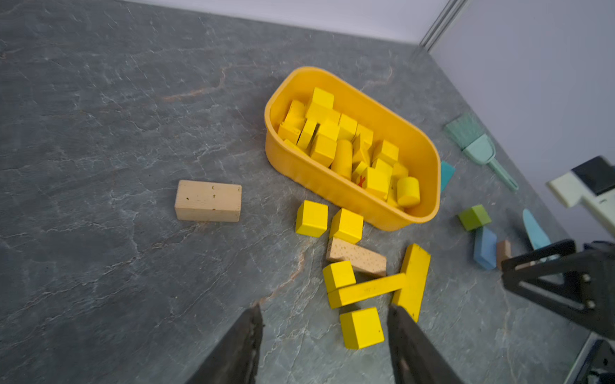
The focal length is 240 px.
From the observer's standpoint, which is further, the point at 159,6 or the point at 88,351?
the point at 159,6

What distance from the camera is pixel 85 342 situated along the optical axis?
0.633ft

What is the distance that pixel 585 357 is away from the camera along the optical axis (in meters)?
0.345

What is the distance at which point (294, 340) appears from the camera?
23.6cm

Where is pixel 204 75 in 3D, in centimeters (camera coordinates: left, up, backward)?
(15.2, 16.2, -35.6)

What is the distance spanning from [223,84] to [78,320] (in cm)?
30.0

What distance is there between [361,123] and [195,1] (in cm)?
35.5

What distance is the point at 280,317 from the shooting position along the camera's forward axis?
241 millimetres

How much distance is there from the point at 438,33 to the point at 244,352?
0.889 meters

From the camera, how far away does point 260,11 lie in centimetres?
47.5

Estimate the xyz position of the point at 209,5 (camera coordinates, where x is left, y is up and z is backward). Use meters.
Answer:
(0.176, 0.317, -0.431)

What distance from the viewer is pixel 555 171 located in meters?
0.496

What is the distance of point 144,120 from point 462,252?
475 mm

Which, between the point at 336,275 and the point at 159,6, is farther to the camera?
the point at 159,6

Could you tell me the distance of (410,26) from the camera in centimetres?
65.4

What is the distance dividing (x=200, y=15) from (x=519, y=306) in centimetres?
68.5

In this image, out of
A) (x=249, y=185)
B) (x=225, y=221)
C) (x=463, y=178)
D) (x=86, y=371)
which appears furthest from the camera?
(x=463, y=178)

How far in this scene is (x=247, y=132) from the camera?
1.091 feet

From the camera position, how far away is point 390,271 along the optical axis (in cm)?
30.5

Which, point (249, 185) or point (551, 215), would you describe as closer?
point (249, 185)

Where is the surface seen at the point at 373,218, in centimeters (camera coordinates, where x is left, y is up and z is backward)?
(-8.5, -3.1, -29.7)

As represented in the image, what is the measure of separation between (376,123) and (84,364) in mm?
400

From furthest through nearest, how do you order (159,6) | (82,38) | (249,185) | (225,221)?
(159,6)
(82,38)
(249,185)
(225,221)
